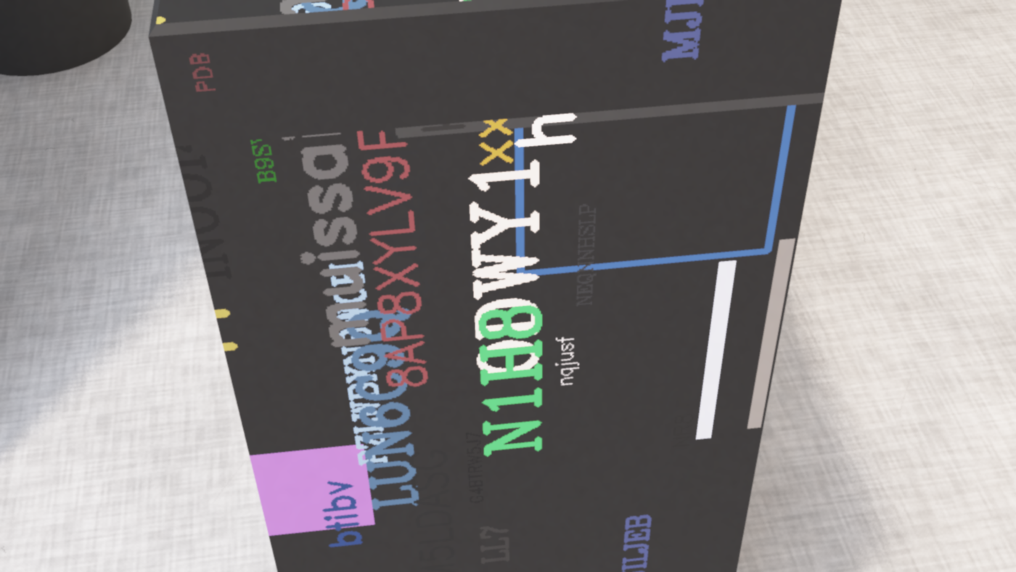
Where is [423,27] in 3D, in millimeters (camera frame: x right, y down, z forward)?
(-8, -24, 120)

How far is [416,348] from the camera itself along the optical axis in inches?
5.88

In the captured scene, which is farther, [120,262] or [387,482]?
[120,262]

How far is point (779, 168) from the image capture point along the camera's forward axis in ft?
0.450

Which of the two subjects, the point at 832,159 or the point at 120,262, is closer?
the point at 120,262

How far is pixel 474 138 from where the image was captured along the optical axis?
130mm

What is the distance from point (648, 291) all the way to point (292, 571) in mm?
67

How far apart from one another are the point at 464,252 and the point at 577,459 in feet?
0.131

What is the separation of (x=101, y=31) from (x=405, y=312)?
336 millimetres

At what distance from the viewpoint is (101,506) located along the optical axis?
11.97 inches

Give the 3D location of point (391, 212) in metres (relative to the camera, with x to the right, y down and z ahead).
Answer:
(-0.012, -0.008, 0.135)

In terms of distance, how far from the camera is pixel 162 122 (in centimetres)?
41.7

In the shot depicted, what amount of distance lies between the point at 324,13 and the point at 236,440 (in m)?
0.216

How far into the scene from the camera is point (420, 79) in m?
0.124

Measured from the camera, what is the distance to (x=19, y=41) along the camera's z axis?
42.9 cm

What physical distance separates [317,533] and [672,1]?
88 mm

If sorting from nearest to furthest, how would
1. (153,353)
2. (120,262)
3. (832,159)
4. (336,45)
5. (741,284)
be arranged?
1. (336,45)
2. (741,284)
3. (153,353)
4. (120,262)
5. (832,159)

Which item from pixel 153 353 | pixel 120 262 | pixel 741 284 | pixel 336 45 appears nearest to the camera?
pixel 336 45

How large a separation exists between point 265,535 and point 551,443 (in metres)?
0.152

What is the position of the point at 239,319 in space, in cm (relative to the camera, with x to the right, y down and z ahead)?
(-3.0, 0.4, 14.3)

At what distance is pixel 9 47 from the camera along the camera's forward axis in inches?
16.94

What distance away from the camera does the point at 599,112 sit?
0.424 feet

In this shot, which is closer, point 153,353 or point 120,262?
point 153,353
